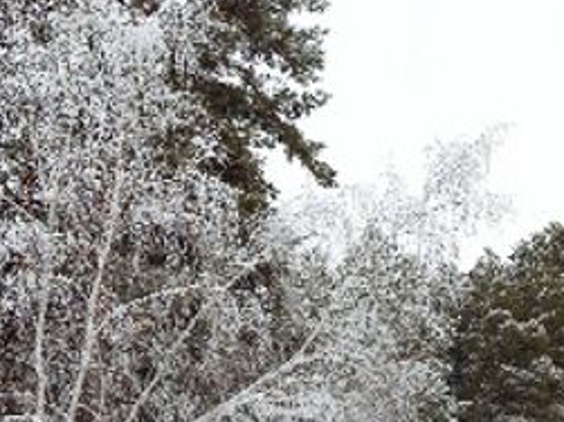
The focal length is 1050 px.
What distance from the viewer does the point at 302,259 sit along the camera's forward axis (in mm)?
15343

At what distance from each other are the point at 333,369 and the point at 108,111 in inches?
191

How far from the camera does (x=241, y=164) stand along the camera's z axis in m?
18.9

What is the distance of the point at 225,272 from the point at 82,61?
11.9 ft

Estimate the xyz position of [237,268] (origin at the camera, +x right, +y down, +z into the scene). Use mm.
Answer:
(-631, 813, 15139)

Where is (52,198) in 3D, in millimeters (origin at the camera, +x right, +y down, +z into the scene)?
(-3093, -173, 14516)

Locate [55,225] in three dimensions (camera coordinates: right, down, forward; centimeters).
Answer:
(-306, 19, 1450)

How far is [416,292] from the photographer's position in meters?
15.3

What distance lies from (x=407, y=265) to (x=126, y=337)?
4163 millimetres

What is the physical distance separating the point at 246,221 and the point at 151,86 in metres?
2.57

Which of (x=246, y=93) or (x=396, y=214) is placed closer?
(x=396, y=214)

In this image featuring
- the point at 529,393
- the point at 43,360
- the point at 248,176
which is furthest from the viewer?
the point at 529,393

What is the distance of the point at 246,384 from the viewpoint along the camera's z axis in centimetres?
1543

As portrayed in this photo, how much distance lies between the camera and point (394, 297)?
15169mm

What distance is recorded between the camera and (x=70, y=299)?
15.1m

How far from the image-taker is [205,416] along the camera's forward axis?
46.7ft

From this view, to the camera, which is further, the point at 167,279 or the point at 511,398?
the point at 511,398

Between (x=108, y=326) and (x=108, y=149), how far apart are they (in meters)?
2.46

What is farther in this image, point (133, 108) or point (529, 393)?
point (529, 393)

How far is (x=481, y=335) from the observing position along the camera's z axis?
41.2m

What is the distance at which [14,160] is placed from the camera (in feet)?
51.6

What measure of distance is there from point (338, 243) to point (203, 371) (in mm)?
2641

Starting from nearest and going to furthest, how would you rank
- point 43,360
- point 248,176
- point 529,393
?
point 43,360
point 248,176
point 529,393
